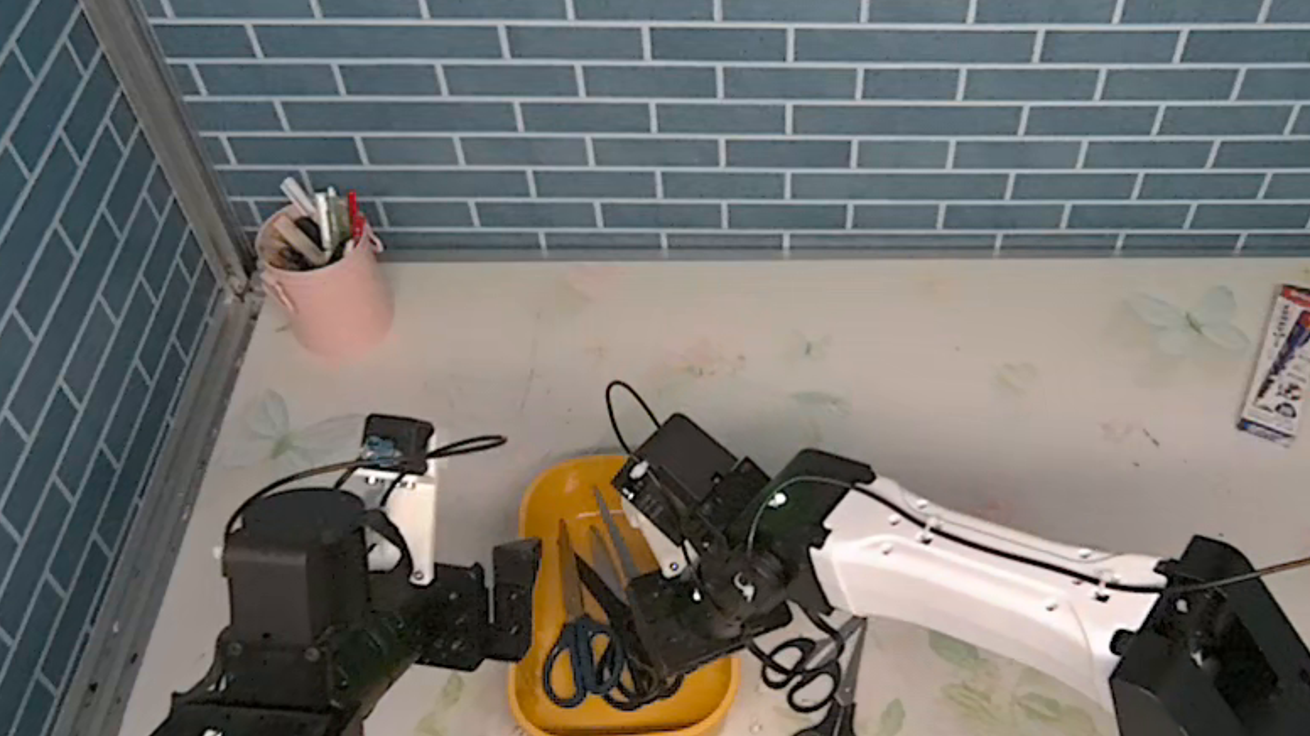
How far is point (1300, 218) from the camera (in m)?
1.245
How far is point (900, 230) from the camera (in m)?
1.258
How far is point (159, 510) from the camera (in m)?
1.098
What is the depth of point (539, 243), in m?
1.268
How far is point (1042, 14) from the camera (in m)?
1.058
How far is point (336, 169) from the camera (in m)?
1.187
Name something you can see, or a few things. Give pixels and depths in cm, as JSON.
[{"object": "pink metal pen holder", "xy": [341, 308], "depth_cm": 109.8}, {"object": "pen refill package", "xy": [1277, 394], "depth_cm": 111.8}]
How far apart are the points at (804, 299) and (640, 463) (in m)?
0.508
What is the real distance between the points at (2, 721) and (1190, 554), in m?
0.839
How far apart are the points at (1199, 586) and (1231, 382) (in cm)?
63.6
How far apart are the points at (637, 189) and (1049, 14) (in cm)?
41.8
